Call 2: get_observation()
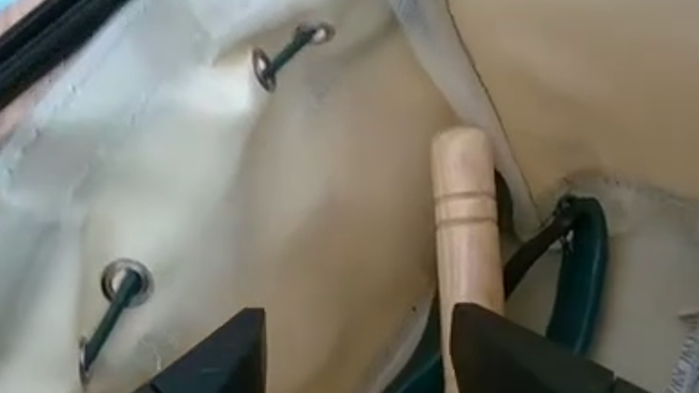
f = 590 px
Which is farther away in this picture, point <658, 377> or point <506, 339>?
Farther: point <658, 377>
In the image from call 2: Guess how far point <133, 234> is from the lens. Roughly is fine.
Maybe 5 inches.
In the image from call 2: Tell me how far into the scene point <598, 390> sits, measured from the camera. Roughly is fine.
Around 3 inches.
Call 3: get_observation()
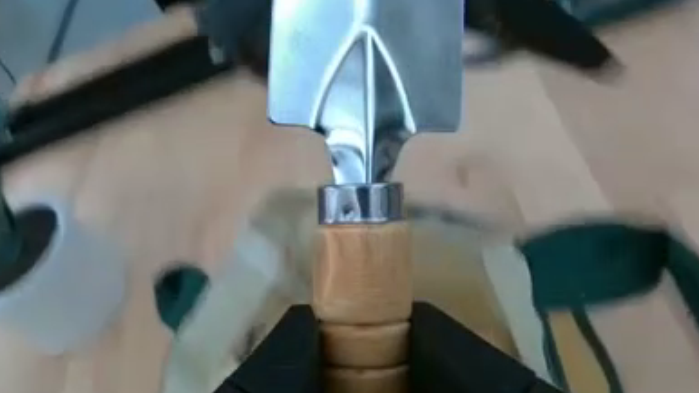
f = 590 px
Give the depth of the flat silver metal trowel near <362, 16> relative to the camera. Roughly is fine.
4 inches.
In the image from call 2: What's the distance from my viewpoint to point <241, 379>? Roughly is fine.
The camera is 3 inches from point <241, 379>.
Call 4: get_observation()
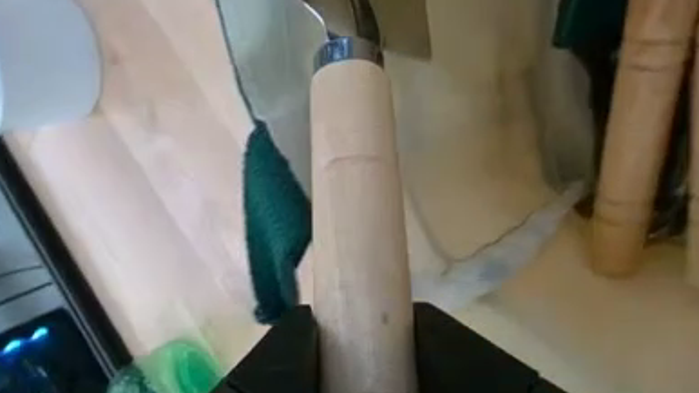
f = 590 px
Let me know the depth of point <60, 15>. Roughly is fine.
Roughly 15 inches.
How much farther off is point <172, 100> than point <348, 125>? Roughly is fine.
I'd say 10 inches.
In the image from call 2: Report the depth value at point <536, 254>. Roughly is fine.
It's about 7 inches away.
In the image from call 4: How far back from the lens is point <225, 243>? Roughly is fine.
It's about 15 inches away.
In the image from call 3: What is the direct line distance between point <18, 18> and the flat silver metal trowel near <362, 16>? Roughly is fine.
It's about 151 inches.
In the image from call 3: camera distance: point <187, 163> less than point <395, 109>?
No
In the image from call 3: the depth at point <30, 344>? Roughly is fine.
It's 16 inches away.
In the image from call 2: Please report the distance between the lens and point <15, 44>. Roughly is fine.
Around 18 inches.
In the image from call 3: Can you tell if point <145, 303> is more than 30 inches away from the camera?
No
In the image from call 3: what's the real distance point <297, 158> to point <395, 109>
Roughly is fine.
Looks like 14 inches.
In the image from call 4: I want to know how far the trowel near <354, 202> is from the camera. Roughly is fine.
Maybe 4 inches.
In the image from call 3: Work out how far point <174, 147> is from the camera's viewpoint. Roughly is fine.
The depth is 21 inches.
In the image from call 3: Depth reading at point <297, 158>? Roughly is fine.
The camera is 18 inches from point <297, 158>.
